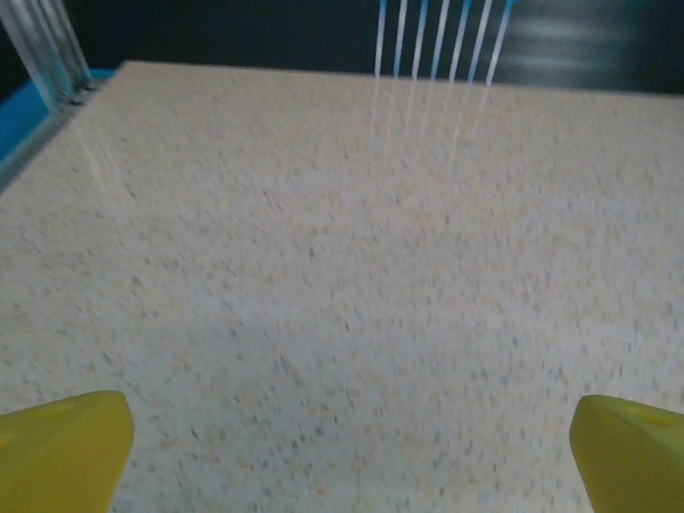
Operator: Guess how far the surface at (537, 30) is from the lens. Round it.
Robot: Roughly 16 inches
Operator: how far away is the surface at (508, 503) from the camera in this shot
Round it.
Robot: Roughly 7 inches
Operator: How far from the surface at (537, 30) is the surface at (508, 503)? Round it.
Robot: Roughly 16 inches
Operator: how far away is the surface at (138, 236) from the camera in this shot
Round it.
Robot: Roughly 11 inches
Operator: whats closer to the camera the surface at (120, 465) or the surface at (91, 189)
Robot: The surface at (120, 465)
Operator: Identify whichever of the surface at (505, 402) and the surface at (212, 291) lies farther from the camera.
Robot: The surface at (212, 291)
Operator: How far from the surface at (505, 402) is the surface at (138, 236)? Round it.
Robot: Roughly 9 inches
